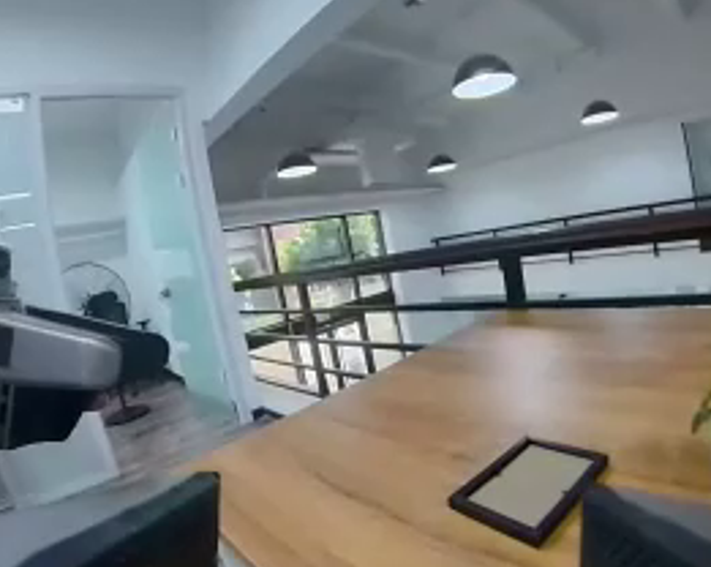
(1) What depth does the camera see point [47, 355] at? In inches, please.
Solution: Close to 7 inches.
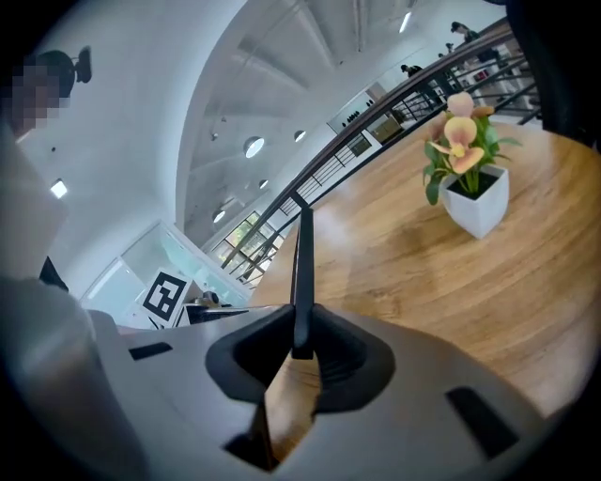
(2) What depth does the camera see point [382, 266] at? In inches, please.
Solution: Close to 8 inches.
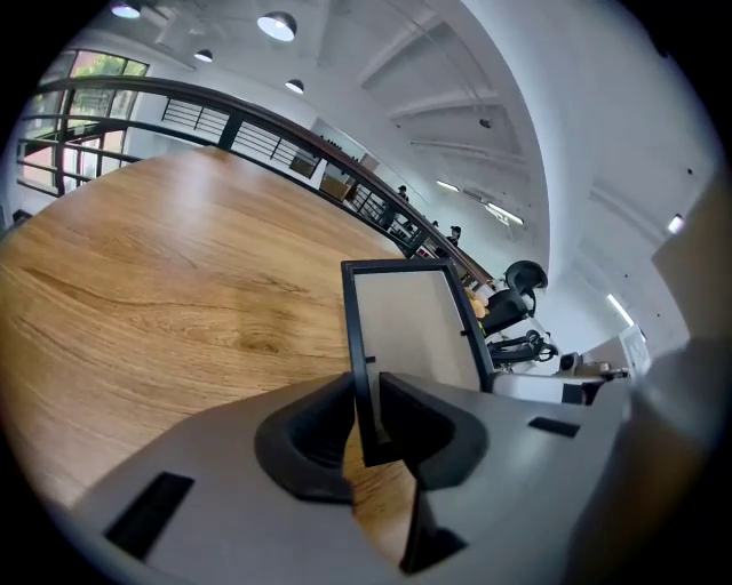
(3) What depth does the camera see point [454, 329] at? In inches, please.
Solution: Close to 5 inches.
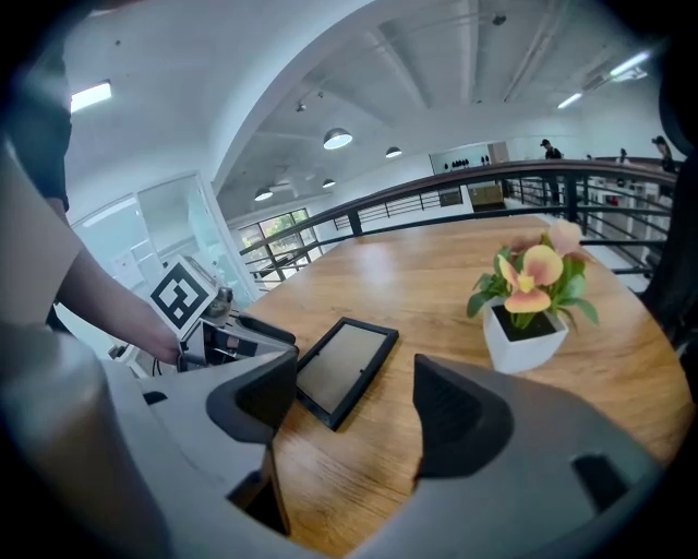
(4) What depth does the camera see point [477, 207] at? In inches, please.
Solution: Close to 160 inches.
